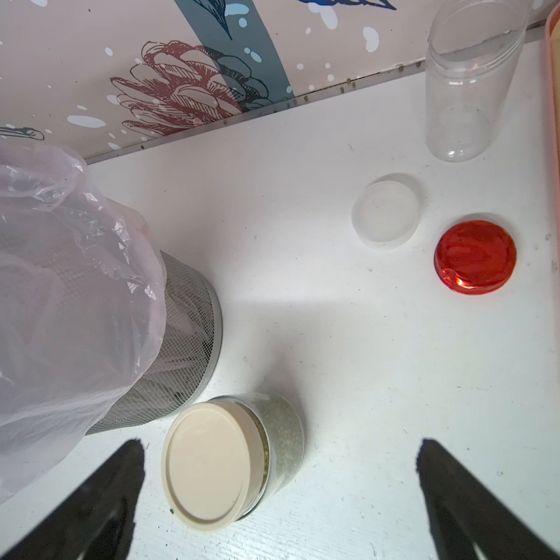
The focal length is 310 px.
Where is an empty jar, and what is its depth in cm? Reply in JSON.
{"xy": [464, 92], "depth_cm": 23.9}
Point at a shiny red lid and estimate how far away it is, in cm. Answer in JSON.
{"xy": [476, 257], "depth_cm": 28.2}
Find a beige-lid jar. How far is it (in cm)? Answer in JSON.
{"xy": [215, 465], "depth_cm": 22.6}
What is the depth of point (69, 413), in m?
0.196
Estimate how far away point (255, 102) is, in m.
0.473
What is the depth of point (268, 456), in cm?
23.5
